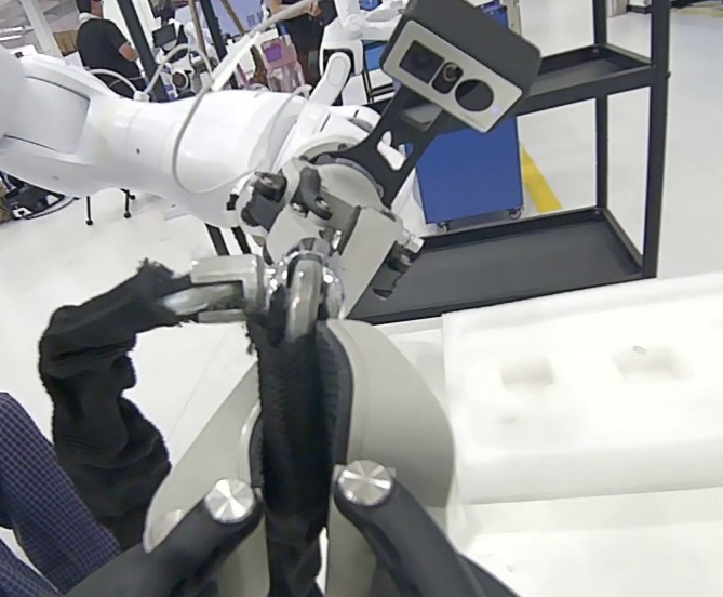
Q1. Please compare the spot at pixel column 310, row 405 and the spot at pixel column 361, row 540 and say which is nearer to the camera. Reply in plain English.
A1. It's the spot at pixel column 361, row 540.

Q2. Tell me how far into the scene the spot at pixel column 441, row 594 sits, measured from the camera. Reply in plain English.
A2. Its depth is about 6.5cm.

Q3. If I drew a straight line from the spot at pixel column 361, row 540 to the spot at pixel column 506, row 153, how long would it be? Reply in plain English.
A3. ~191.9cm

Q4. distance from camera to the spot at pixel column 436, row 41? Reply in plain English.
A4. It's about 24.2cm away.

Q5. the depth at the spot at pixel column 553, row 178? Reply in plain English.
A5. Around 218.9cm.

